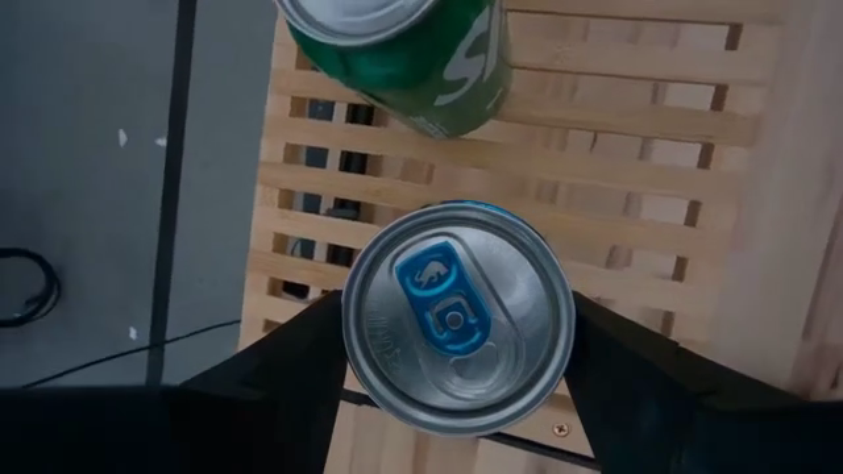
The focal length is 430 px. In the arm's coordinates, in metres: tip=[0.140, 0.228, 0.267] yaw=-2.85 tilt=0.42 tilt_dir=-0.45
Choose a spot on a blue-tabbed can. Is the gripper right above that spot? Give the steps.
Blue-tabbed can: at (457, 316)
Where the gripper would land: (463, 315)
Offset right in the picture ≈ 0.002 m
Offset up in the picture ≈ 0.003 m
Picture right, in the arm's axes = (cos(yaw), sin(yaw)) = (cos(-2.85), sin(-2.85)) = (-0.958, -0.287)
Picture up, in the arm's axes = (-sin(yaw), cos(yaw)) = (0.287, -0.958)
Move = offset right × picture right + offset up × picture up = 0.002 × (-0.958, -0.287) + 0.003 × (0.287, -0.958) = (-0.001, -0.003) m
Goal = tip + move = (0.140, 0.228) + (-0.001, -0.003) = (0.139, 0.225) m
Length of the move = √((-0.001)² + (-0.003)²) = 0.003 m
Lined up (within 0.02 m)? 0.003 < 0.02, so yes
